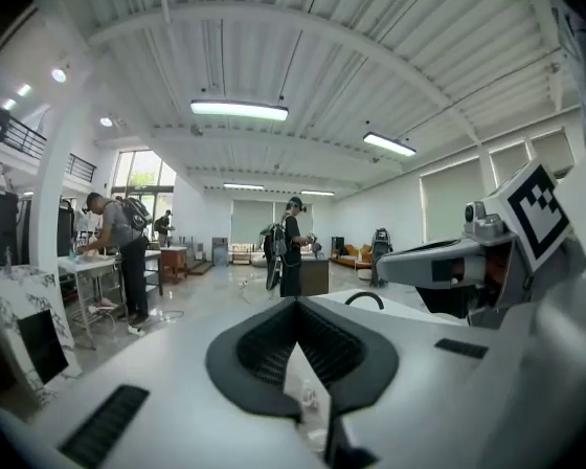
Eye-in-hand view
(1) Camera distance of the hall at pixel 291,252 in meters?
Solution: 2.02
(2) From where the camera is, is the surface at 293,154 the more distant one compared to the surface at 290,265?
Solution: Yes
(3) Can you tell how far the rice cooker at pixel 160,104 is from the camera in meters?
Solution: Not in frame
